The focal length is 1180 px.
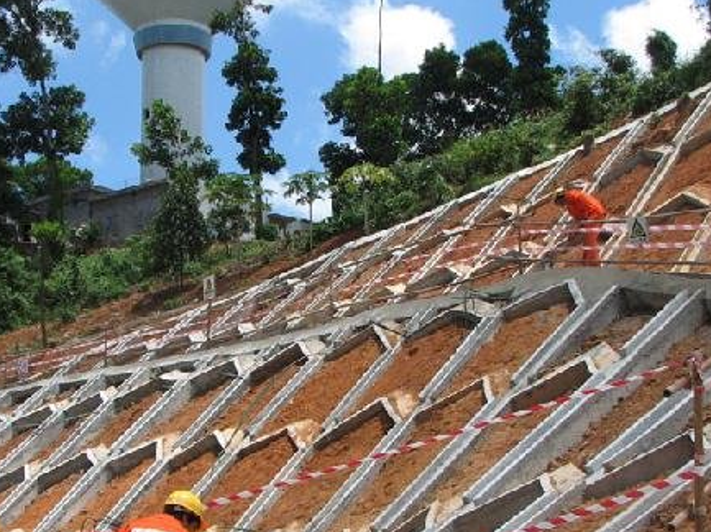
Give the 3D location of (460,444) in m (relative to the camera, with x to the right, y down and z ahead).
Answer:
(0.91, 1.54, 10.22)

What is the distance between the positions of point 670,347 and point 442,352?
3061mm

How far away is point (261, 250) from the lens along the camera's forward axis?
36.3 metres

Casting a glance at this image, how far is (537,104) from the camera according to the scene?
45.4 meters

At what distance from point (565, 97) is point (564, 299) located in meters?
21.0

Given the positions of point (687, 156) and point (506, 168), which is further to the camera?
point (506, 168)

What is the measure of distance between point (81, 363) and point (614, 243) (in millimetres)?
10566

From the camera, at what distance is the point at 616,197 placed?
769 inches

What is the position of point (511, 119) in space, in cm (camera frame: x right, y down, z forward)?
(585, -551, 4481)

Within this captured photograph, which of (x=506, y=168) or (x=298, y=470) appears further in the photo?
(x=506, y=168)

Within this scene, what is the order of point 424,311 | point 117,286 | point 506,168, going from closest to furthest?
point 424,311, point 506,168, point 117,286

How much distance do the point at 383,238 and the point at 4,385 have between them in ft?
27.7

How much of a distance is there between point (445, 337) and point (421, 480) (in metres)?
3.78

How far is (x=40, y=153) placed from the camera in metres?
42.3

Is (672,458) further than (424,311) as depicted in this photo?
No

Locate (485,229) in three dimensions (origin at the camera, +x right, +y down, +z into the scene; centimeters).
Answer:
(217, -61, 1988)

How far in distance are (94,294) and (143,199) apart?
509 inches

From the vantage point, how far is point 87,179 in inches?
2343

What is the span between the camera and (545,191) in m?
22.4

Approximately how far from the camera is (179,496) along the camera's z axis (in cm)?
731

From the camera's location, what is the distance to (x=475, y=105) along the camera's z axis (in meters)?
47.5

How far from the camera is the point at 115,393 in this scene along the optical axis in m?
18.1

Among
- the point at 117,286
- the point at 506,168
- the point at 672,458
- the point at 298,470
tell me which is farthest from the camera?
the point at 117,286
